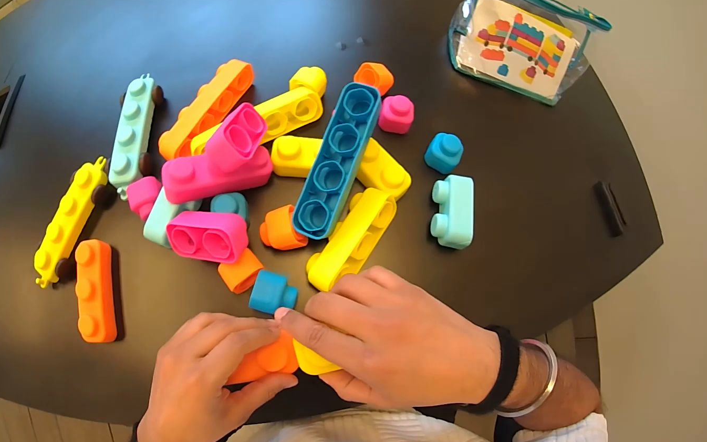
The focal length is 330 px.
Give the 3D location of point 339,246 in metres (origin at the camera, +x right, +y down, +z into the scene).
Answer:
(-0.015, 0.028, 0.352)

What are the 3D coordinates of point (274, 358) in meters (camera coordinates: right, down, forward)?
(-0.065, 0.118, 0.252)

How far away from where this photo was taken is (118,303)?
1.090 feet

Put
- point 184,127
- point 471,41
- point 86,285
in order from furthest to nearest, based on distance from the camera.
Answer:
1. point 471,41
2. point 184,127
3. point 86,285

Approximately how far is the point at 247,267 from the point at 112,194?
23.9 centimetres

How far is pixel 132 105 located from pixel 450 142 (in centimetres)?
45.3

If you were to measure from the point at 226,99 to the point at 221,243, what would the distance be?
0.223 meters

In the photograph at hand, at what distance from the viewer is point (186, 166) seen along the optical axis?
317mm

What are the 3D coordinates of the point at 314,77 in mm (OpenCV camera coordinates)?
(-51, -196, 411)

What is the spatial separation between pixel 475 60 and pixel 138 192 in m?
0.553

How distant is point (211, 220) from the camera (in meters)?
0.307

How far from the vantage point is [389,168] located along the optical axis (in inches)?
15.31

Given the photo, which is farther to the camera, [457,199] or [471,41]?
[471,41]

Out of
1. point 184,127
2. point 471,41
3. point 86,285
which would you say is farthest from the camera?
point 471,41

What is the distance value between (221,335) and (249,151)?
0.187 metres

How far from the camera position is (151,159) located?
0.380 meters

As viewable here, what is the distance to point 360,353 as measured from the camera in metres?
0.199

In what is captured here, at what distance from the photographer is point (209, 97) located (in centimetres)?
38.4

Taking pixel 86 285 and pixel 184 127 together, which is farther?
pixel 184 127

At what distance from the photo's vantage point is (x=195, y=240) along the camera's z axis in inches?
12.17

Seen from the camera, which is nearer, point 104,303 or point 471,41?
point 104,303

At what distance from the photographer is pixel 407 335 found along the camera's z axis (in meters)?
0.201

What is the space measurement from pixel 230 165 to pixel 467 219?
278 mm
